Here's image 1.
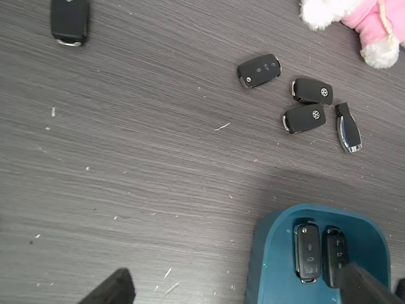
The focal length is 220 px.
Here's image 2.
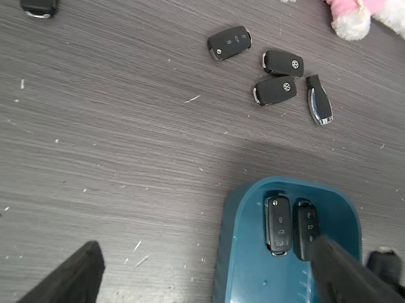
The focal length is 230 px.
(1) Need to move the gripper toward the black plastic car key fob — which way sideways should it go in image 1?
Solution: Right
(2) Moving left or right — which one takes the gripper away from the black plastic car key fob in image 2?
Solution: Left
